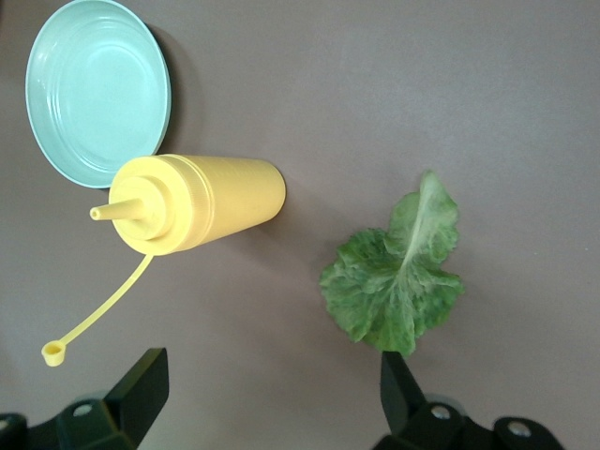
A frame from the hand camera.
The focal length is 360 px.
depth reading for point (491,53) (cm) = 29.1
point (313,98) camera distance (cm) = 34.2
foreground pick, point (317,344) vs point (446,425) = point (446,425)
